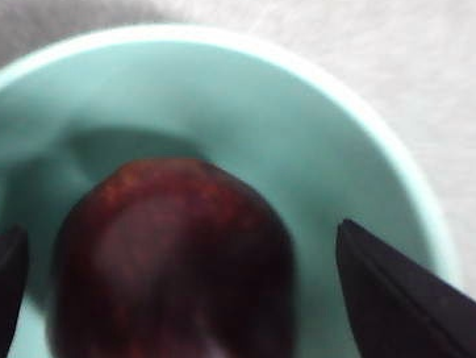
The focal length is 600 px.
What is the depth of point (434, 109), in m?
0.19
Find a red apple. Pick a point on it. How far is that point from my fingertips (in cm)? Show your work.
Where the fingertips would meet: pixel (189, 240), depth: about 12.3 cm
Red apple: pixel (170, 316), depth: about 10.7 cm
Ahead = object depth - fingertip depth = 10.7 - 12.3 = -1.6 cm
Right of the fingertips: about -0.4 cm
Down from the fingertips: about 1.0 cm
Total distance = sqrt(ahead^2 + right^2 + down^2) = sqrt((-1.6)^2 + (-0.4)^2 + 1.0^2) = 1.9 cm
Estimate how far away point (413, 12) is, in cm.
19.3
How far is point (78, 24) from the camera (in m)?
0.18
